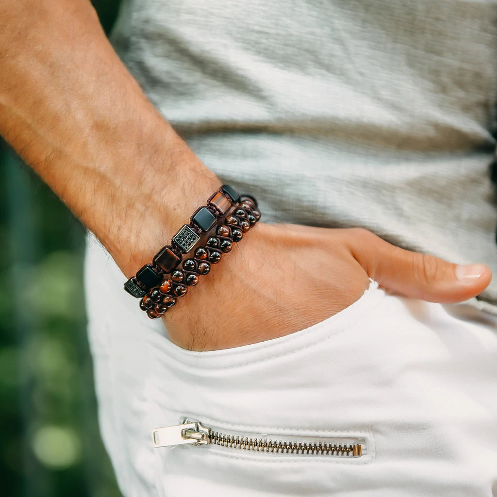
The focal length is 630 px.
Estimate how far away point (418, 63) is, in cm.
31.3
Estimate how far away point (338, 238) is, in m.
0.298
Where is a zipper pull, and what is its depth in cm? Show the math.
Position in the image: (181, 435)
Endpoints: (152, 437), (210, 431)
Span in the image = sqrt((210 - 152)^2 + (437 - 431)^2) = 58 px
Actual span: about 2.7 cm
Distance from the camera = focal length * actual span / span in the image = 630 * 2.7 / 58 = 29.3 cm
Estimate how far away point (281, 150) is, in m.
0.317
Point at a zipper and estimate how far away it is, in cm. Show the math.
Position in the image: (256, 442)
Endpoints: (152, 434), (365, 450)
Span in the image = sqrt((365 - 152)^2 + (450 - 434)^2) = 214 px
Actual span: about 9.7 cm
Distance from the camera = focal length * actual span / span in the image = 630 * 9.7 / 214 = 28.6 cm
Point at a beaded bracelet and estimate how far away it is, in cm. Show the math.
Position in the image: (201, 260)
Endpoints: (146, 313), (256, 205)
Span in the image = sqrt((256 - 146)^2 + (313 - 205)^2) = 154 px
Actual span: about 7.0 cm
Distance from the camera = focal length * actual span / span in the image = 630 * 7.0 / 154 = 28.6 cm
